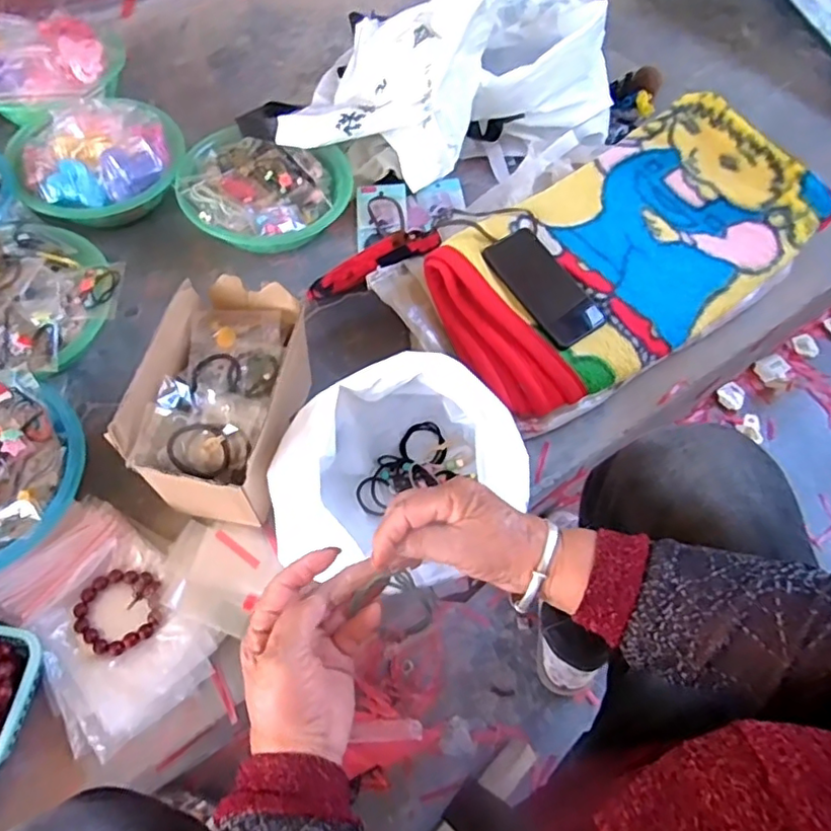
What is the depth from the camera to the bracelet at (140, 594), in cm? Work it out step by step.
Opposite edges: (71, 613), (163, 613)
True size across the line of sight ≈ 9.3 cm
Apparent size = 163 - 71 = 92 px
Focal length ≈ 600 px
Depth = focal length · true size / apparent size = 600 · 9.3 / 92 = 60.7 cm
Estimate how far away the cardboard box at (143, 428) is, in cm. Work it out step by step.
Opposite edges: (299, 310), (230, 523)
True size across the line of sight ≈ 23.9 cm
Apparent size = √((299 - 230)² + (523 - 310)²) = 224 px
Depth = focal length · true size / apparent size = 600 · 23.9 / 224 = 64.0 cm
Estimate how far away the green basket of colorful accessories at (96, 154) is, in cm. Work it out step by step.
Opposite edges: (5, 151), (186, 151)
True size across the line of sight ≈ 25.8 cm
Apparent size = 186 - 5 = 181 px
Depth = focal length · true size / apparent size = 600 · 25.8 / 181 = 85.5 cm
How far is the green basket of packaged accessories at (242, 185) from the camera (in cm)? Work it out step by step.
Opposite edges: (174, 190), (354, 190)
True size across the line of sight ≈ 25.9 cm
Apparent size = 354 - 174 = 180 px
Depth = focal length · true size / apparent size = 600 · 25.9 / 180 = 86.3 cm
